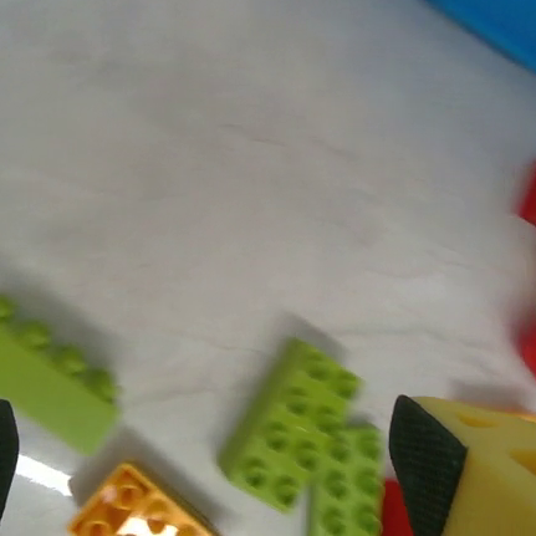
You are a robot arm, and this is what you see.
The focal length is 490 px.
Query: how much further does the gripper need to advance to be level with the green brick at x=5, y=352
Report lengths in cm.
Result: 5.7 cm
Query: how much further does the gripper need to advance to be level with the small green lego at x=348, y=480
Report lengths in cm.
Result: 7.6 cm
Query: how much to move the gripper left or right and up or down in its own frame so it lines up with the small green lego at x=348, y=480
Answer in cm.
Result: right by 6.5 cm and down by 11.5 cm
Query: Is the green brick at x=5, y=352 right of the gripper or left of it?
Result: left
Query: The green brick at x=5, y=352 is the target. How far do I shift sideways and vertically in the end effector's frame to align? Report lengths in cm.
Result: left by 6.3 cm and down by 2.9 cm
